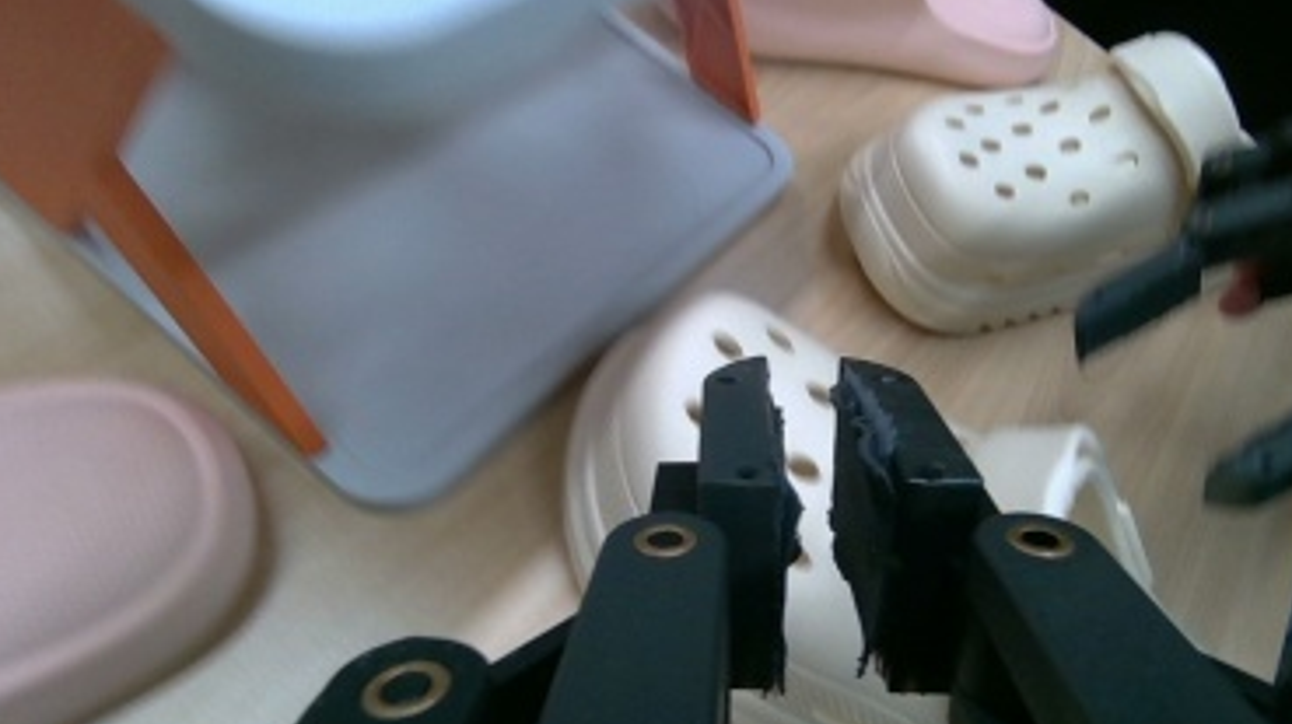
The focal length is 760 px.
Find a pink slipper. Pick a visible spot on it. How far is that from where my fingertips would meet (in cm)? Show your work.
Where the fingertips would meet: pixel (797, 456), depth ≈ 11.2 cm
Pink slipper: pixel (117, 477), depth ≈ 19.3 cm
Forward = object depth - fingertip depth = 19.3 - 11.2 = 8.1 cm
Right of the fingertips ≈ -16.7 cm
Down from the fingertips ≈ 1.0 cm
Straight-line distance = √(forward² + right² + down²) = √(8.1² + (-16.7)² + 1.0²) = 18.6 cm
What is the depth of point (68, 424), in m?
0.197
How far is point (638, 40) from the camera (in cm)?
36.1
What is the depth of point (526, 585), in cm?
23.7
